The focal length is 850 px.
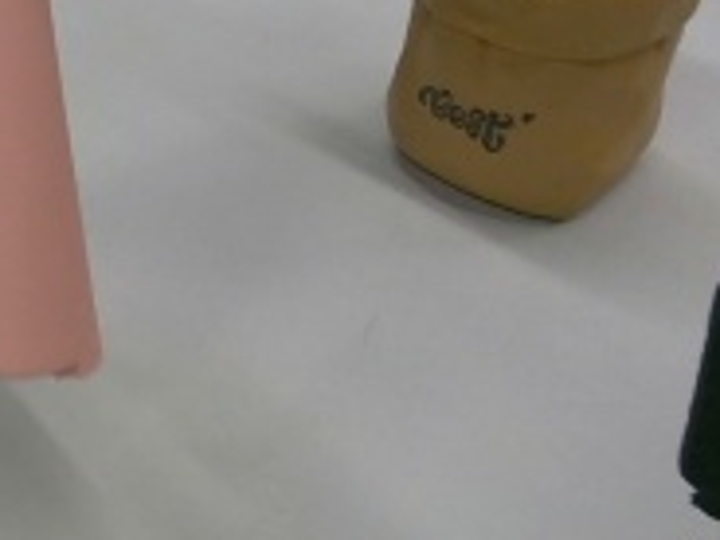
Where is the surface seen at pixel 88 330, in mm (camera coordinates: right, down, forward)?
(-53, 12, 159)

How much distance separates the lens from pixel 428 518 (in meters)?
0.208

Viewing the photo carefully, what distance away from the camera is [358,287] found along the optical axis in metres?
0.261

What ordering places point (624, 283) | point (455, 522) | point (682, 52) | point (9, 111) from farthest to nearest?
point (682, 52) → point (624, 283) → point (455, 522) → point (9, 111)

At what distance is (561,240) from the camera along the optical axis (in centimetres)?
27.8

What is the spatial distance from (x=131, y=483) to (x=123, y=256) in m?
0.086

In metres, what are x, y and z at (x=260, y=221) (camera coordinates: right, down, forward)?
(-0.034, -0.016, 0.283)

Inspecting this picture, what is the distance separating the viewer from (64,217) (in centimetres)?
15.2

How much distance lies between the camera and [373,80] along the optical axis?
344 mm

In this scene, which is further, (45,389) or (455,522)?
(45,389)

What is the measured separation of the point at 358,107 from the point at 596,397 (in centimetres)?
14.8

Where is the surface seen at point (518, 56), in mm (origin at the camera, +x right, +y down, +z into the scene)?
(42, -59, 247)

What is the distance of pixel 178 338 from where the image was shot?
0.801 feet

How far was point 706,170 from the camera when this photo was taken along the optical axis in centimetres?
30.4

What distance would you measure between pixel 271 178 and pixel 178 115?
0.057m

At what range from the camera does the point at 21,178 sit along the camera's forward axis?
0.146 meters

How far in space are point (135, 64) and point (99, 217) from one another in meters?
0.101

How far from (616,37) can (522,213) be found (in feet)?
0.214

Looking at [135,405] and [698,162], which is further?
[698,162]

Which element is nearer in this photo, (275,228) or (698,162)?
(275,228)

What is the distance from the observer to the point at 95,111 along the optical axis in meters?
0.328

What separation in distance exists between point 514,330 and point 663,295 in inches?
1.77

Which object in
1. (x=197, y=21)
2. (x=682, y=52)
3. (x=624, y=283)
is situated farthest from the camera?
(x=197, y=21)
